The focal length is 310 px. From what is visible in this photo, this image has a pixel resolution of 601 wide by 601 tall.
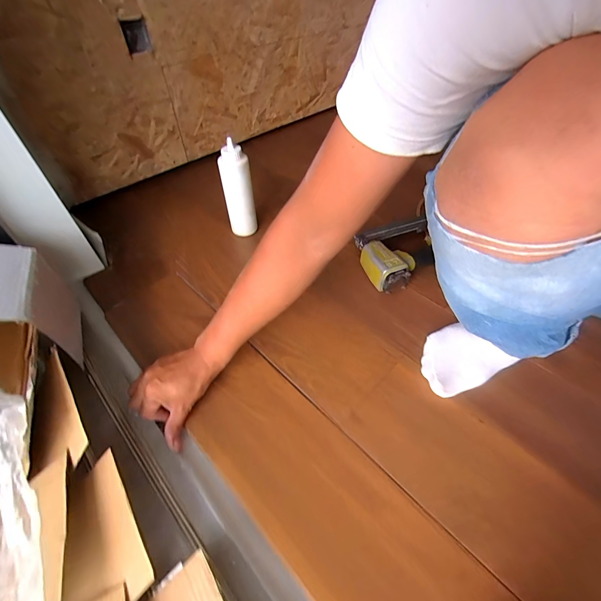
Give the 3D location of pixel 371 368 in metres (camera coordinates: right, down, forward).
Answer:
(0.115, 0.110, 0.506)

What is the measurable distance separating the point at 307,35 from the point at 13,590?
4.328 feet

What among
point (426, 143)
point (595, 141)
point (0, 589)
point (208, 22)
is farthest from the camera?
point (208, 22)

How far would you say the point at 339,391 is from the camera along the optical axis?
0.479 m

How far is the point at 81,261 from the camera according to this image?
61.9 centimetres

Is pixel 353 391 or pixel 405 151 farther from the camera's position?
pixel 353 391

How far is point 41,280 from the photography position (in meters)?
0.436

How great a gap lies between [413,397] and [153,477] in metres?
0.381

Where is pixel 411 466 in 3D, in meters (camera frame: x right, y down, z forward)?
(0.148, 0.223, 0.421)

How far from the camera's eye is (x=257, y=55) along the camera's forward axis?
2.895 ft

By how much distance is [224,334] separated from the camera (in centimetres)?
43.7

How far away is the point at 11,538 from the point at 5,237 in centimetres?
42.9

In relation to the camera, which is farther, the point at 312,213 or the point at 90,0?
the point at 90,0

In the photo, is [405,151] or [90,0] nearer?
[405,151]

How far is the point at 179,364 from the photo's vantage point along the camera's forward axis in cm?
44.6

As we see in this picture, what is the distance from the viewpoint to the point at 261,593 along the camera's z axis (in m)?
0.346

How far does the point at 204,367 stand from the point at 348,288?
0.335m

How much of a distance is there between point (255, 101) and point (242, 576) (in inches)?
44.47

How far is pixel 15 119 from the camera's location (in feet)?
2.018

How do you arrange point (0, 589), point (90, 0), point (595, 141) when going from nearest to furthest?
point (595, 141), point (0, 589), point (90, 0)

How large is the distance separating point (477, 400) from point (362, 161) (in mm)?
410

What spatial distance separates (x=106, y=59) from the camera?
660mm

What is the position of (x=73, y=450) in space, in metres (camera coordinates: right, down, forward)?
(-0.260, 0.171, 0.354)
